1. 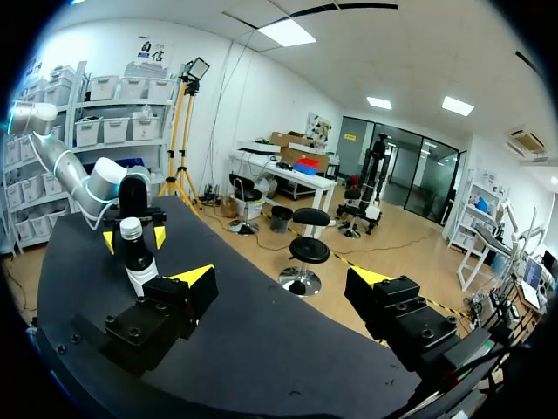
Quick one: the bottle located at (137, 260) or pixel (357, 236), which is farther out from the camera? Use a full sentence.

Of the pair pixel (357, 236) and the bottle located at (137, 260), the one farther out is pixel (357, 236).

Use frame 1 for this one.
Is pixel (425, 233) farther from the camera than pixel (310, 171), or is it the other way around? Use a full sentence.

Of pixel (425, 233) and pixel (310, 171), the one with the larger depth is pixel (425, 233).

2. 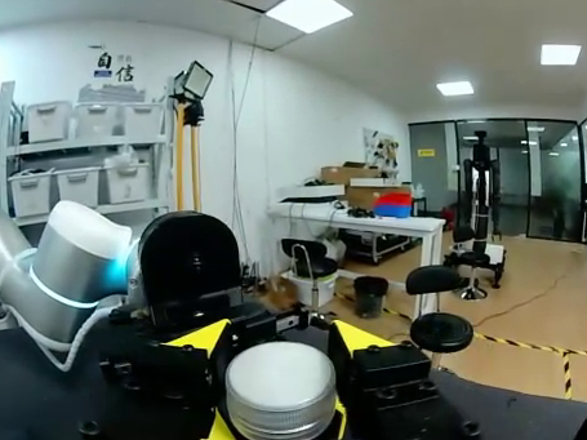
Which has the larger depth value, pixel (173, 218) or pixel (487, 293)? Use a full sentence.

In this photo, of pixel (173, 218) and pixel (487, 293), the more distant one is pixel (487, 293).

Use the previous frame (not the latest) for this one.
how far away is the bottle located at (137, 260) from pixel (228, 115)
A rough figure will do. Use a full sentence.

Between pixel (228, 115) and the bottle located at (137, 260), the distance is 9 ft.

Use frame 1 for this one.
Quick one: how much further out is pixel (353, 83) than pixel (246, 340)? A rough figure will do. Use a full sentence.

The depth gap between pixel (246, 340) and the farther pixel (353, 83) is 8 ft.

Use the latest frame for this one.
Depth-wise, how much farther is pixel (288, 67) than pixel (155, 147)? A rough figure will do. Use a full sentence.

Behind pixel (155, 147), at a greater camera distance, sits pixel (288, 67), by 3 ft.

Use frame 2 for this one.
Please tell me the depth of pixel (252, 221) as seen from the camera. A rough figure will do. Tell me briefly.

The distance from the camera to pixel (252, 221) is 9 ft.

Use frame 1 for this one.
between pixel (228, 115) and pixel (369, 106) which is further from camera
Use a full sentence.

Between pixel (228, 115) and pixel (369, 106), the more distant from the lens is pixel (369, 106).

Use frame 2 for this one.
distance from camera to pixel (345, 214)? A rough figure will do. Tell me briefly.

Along the camera's viewing axis, pixel (345, 214) is 7 ft out.

